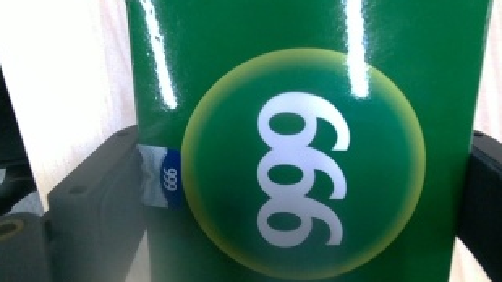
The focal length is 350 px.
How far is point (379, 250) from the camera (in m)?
0.081
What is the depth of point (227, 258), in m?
0.083
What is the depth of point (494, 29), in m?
0.191
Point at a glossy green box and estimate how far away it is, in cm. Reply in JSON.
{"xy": [308, 67], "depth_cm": 7.2}
